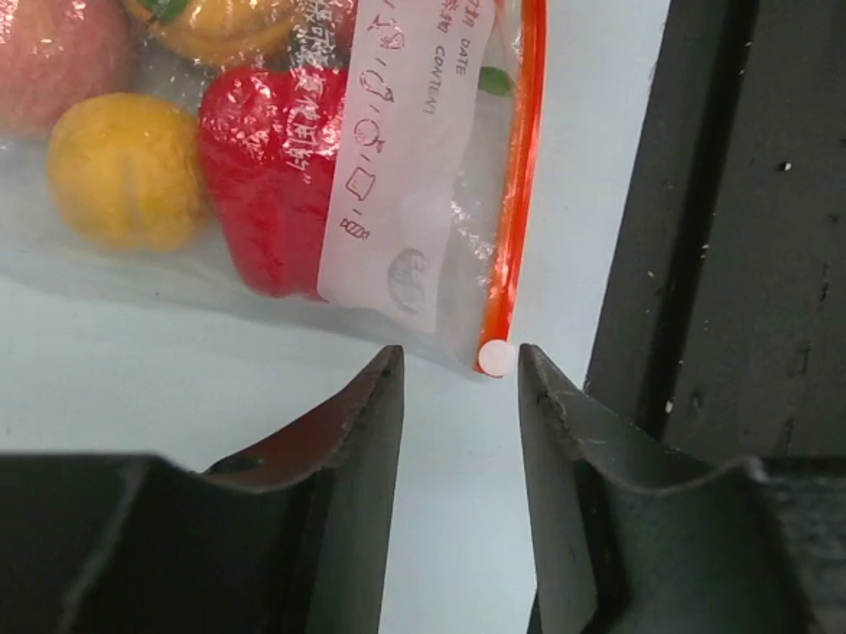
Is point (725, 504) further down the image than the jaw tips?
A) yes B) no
A
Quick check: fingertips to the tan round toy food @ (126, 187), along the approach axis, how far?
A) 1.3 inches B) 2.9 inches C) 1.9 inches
B
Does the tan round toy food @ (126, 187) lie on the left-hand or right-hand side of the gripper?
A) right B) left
B
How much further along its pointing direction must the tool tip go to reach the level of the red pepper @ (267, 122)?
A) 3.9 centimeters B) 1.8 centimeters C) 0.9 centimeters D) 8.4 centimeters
D
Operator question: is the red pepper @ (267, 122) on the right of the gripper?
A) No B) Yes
A
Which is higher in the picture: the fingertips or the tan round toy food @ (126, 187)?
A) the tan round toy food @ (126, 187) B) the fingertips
A
